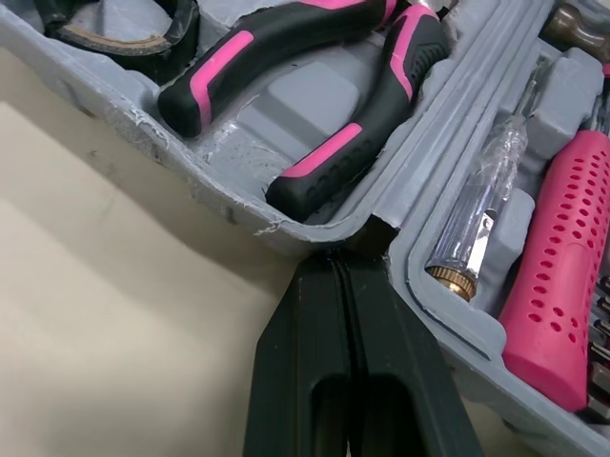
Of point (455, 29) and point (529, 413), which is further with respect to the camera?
point (455, 29)

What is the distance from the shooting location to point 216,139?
3.71 inches

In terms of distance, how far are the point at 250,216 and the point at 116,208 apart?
3.7 cm

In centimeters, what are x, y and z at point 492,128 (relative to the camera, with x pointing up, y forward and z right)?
(2.9, 10.8, 5.4)

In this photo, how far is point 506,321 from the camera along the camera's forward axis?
0.086 metres

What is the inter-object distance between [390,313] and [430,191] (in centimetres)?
3.4

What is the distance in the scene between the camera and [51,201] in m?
0.087

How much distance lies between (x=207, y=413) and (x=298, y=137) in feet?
0.229

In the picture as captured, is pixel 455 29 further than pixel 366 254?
Yes

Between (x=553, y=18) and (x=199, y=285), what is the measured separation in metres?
0.170

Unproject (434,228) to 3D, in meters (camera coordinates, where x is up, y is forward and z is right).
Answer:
(0.000, 0.082, 0.028)

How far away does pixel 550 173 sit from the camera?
115 millimetres

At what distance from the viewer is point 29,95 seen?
0.093 metres

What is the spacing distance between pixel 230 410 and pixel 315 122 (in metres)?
0.072

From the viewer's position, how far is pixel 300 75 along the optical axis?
0.349 ft

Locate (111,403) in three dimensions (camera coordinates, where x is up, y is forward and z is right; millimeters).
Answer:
(-34, 73, -38)

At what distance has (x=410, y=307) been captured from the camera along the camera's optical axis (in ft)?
0.245

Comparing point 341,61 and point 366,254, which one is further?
point 341,61

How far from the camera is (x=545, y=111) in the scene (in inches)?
4.65

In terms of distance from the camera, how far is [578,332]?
82 millimetres

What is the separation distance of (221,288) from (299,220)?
0.082ft
